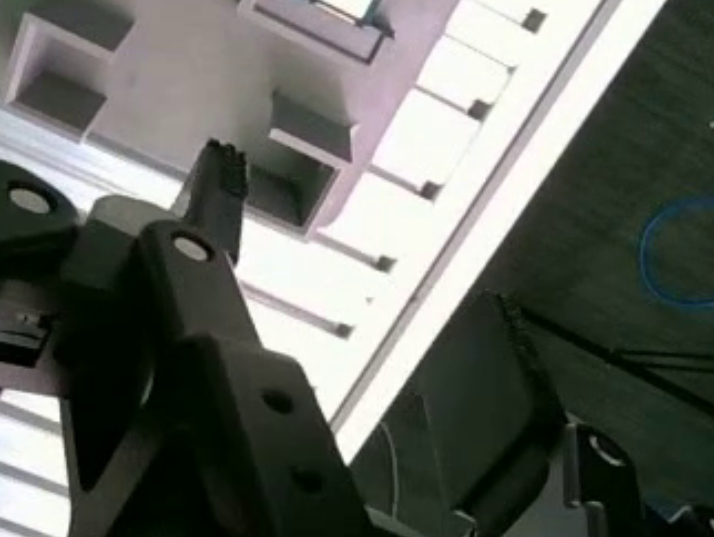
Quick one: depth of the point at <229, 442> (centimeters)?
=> 8.0
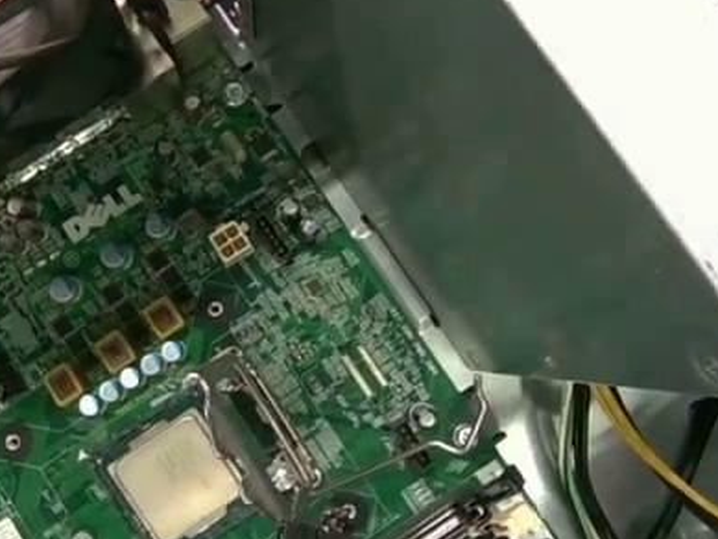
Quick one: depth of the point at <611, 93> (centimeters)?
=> 9.9
